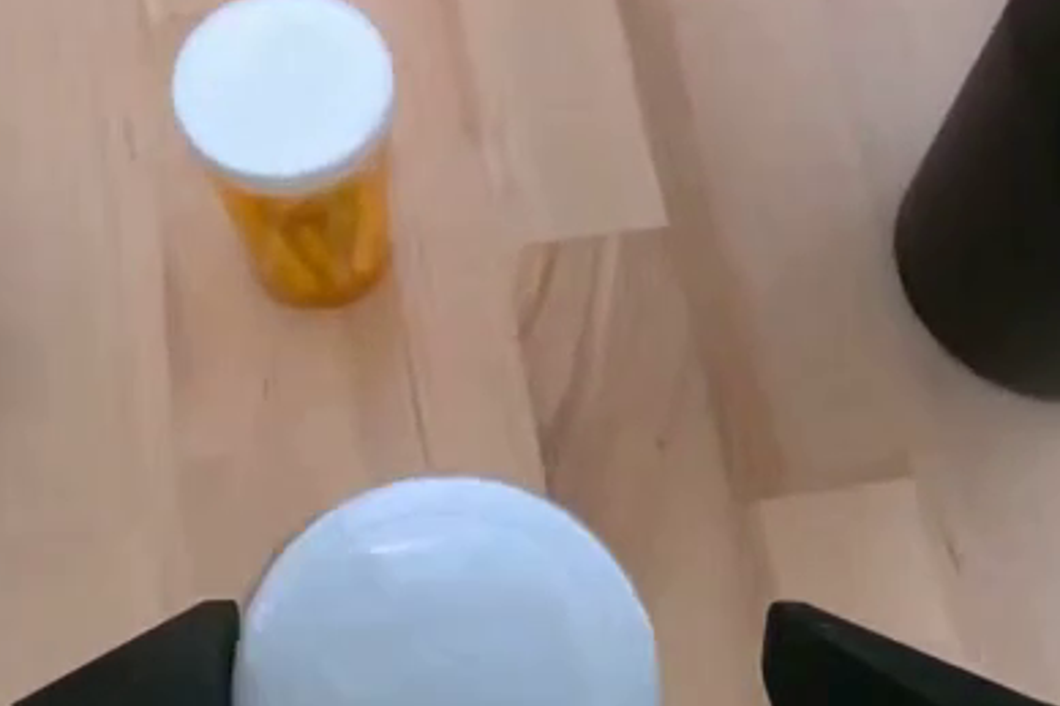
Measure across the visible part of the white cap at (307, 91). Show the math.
True size ≈ 4.4 cm
Edge pixels: (173, 91), (393, 91)
Size in pixels = 393 - 173 = 220 px
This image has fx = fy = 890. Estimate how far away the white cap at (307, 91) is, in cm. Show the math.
Depth = focal length * true size / size in pixels = 890 * 4.4 / 220 = 17.8 cm
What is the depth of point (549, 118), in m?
0.25
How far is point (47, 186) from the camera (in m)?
0.25
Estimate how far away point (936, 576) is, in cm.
21.9
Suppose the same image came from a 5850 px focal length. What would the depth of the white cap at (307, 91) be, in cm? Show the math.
Depth = focal length * true size / size in pixels = 5850 * 4.4 / 220 = 117.0 cm
